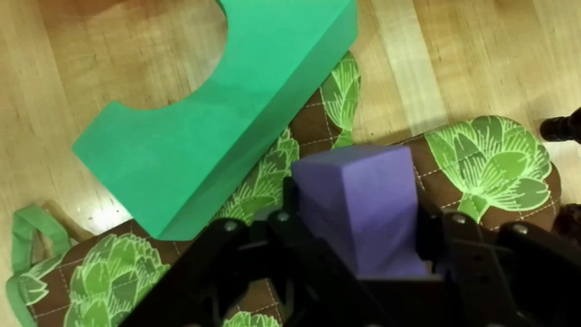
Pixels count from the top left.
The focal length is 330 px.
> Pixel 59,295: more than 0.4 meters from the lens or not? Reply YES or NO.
NO
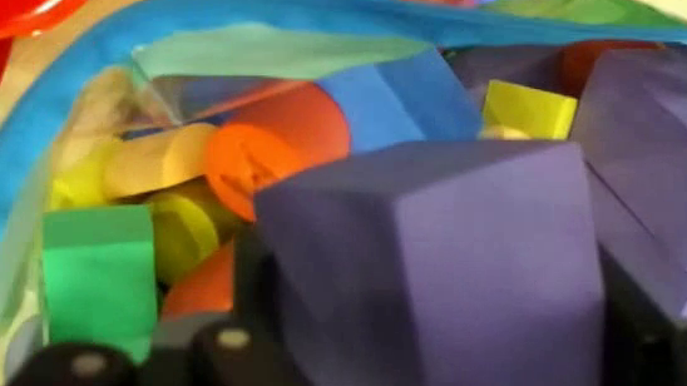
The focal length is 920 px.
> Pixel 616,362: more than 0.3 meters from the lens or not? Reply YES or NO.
NO
